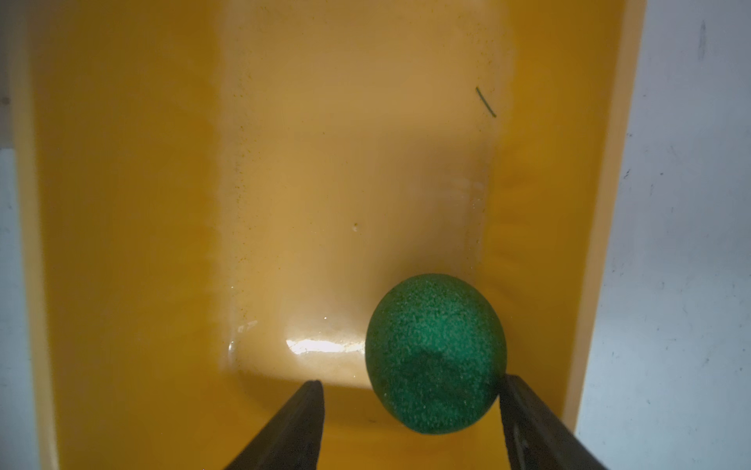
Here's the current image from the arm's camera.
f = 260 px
need to line up on the green glittery ornament seen at (434,340), how much each way
Measure in centimeters. No need to be exact.
Answer: right: 1, up: 2
